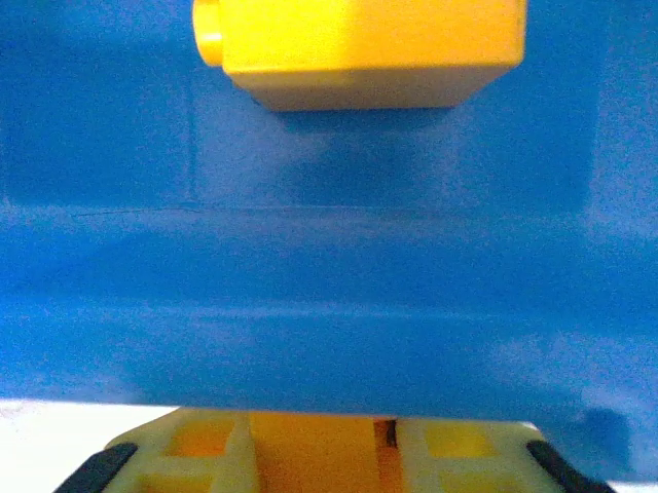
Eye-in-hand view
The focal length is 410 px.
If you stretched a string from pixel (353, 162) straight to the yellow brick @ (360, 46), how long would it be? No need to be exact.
0.04 m

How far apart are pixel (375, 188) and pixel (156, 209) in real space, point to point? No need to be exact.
0.05 m

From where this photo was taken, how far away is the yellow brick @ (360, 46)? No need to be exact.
0.05 m

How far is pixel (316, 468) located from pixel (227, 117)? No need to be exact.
0.07 m

